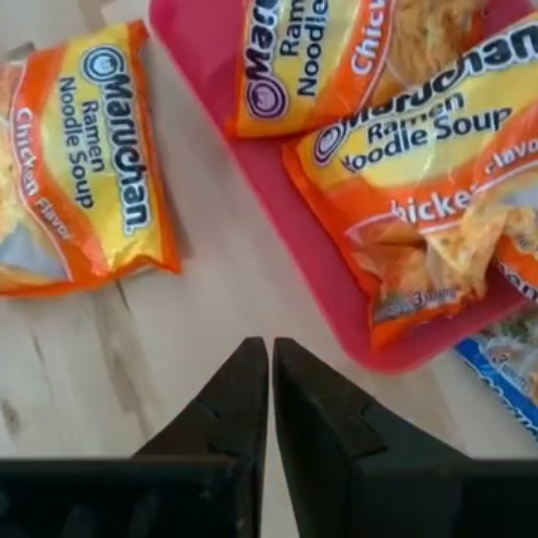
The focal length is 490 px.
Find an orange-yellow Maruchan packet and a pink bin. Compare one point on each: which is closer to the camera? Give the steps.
Orange-yellow Maruchan packet: at (47, 112), depth ≈ 23.6 cm
Pink bin: at (196, 24), depth ≈ 20.4 cm
Depths: 20.4 < 23.6
Answer: pink bin
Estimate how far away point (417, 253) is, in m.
0.198
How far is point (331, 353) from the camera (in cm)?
24.2
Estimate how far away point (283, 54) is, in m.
0.209
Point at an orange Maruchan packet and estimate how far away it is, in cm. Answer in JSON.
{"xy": [501, 166], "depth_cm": 16.5}
